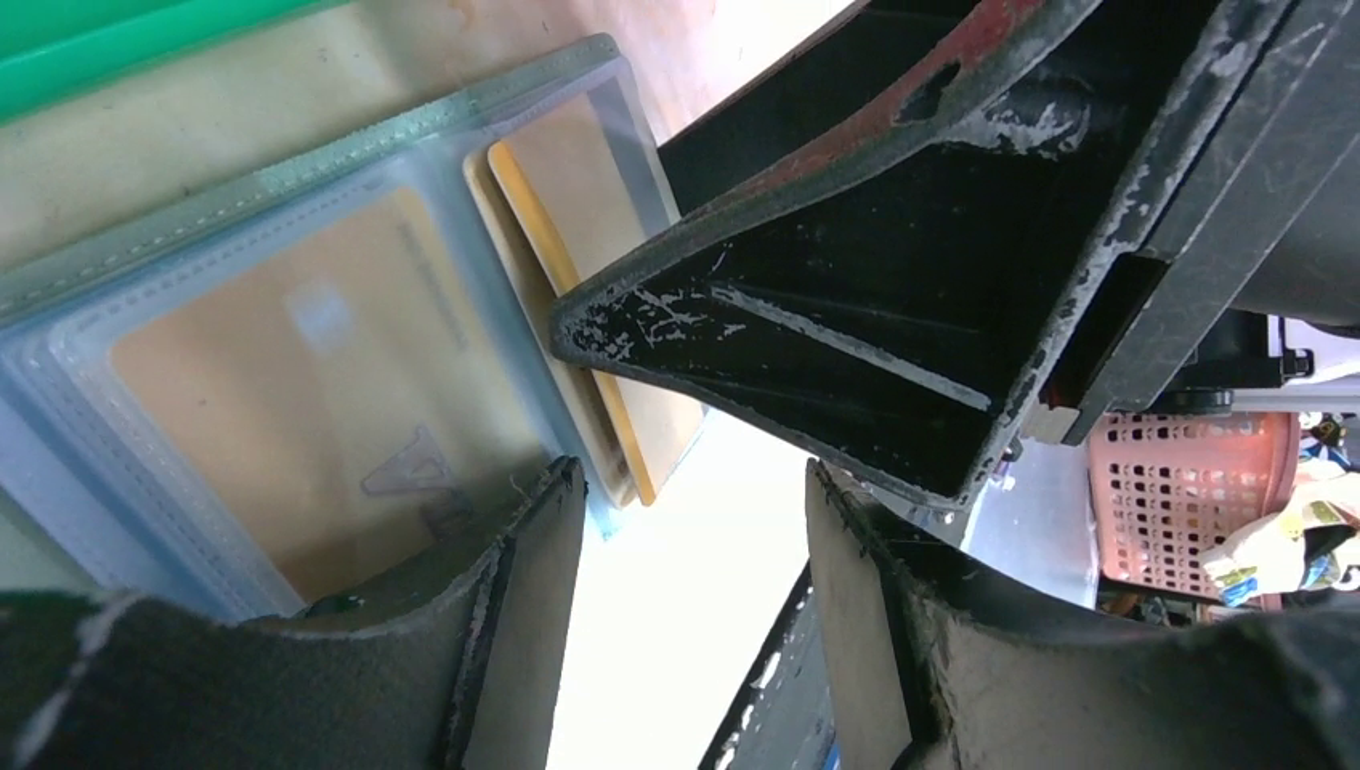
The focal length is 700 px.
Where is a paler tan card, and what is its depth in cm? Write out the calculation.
Pixel: (318, 380)
Endpoints: (205, 480), (483, 329)
Apparent size = sqrt((483 - 205)^2 + (480 - 329)^2) = 316 px
Actual size ≈ 5.0 cm
Distance from the camera = focal length * actual size / apparent size = 700 * 5.0 / 316 = 11.1 cm
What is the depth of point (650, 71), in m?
0.19
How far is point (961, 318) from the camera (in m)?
0.11
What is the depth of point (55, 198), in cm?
9.0
